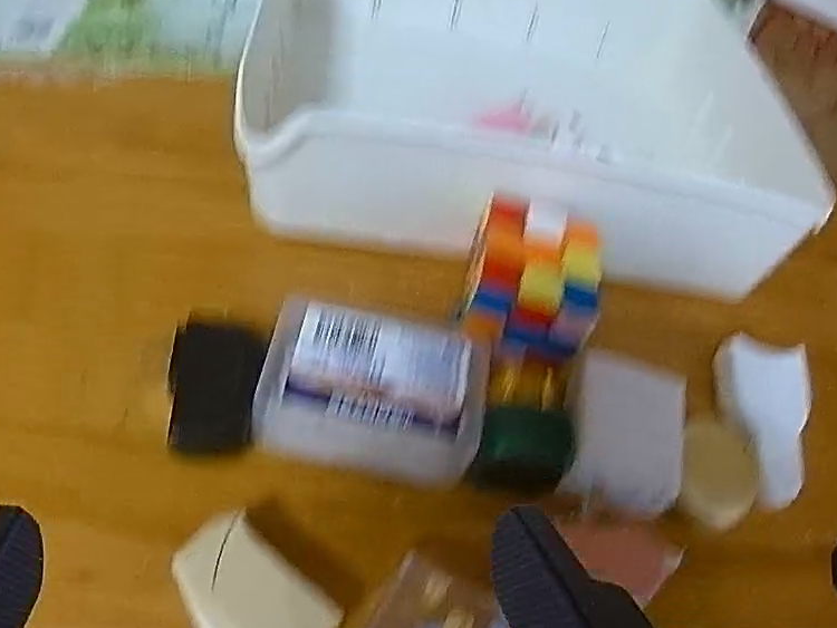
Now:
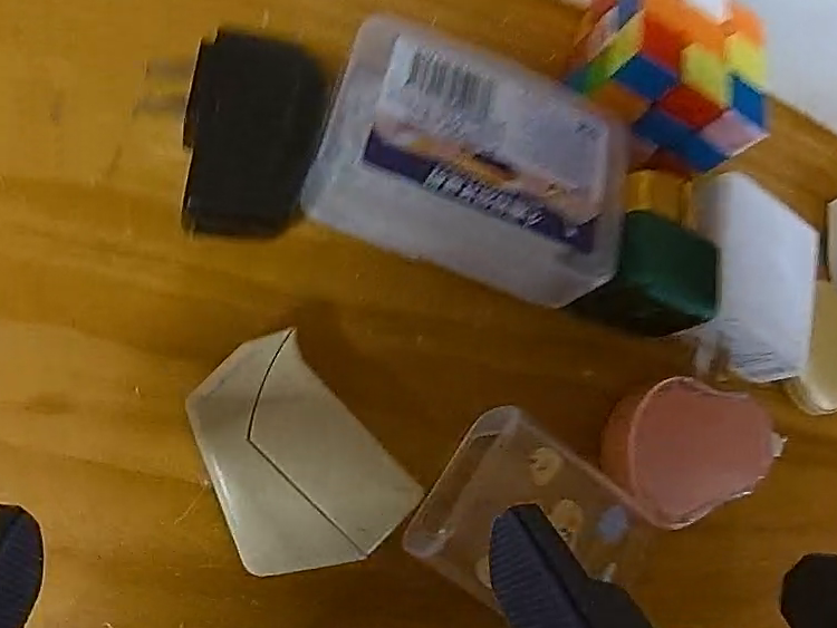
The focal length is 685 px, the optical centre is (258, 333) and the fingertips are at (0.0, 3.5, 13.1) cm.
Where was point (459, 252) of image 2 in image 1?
[369, 456]
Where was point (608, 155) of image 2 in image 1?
[471, 367]
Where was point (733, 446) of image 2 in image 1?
[624, 568]
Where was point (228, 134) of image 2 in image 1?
[197, 385]
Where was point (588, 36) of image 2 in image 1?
[465, 279]
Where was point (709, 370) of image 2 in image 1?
[590, 515]
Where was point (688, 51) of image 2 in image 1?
[523, 277]
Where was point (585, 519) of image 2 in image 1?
[475, 627]
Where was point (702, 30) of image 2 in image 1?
[537, 256]
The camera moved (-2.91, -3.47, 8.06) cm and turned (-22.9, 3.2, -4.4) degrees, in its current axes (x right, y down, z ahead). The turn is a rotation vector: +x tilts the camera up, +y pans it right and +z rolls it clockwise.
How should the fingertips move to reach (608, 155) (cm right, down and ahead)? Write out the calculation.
Match in image 1: (471, 367)
Lens distortion: too large to triangulate
Depth ~ 17.7 cm
Right of the camera ~ 10.3 cm
Down from the camera ~ -5.2 cm
Offset = (right, down, depth) - fingertips = (10.3, -5.2, 17.7) - (0.0, 3.5, 13.1) = (10.3, -8.7, 4.6) cm
Would closing now pinch that exact spot? no
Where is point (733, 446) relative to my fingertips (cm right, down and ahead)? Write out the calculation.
Match in image 1: (624, 568)
Lens distortion: too large to triangulate
Depth ~ 18.6 cm
Right of the camera ~ 15.9 cm
Down from the camera ~ 3.8 cm
Offset = (right, down, depth) - fingertips = (15.9, 3.8, 18.6) - (0.0, 3.5, 13.1) = (15.9, 0.3, 5.5) cm
Would closing now pinch that exact spot? no
